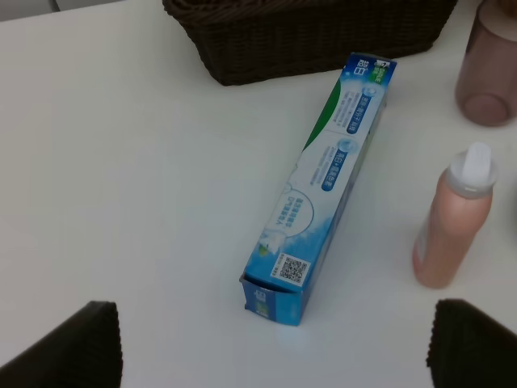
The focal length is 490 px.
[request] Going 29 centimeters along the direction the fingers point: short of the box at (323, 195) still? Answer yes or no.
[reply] no
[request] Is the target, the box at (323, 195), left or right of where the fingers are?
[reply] right
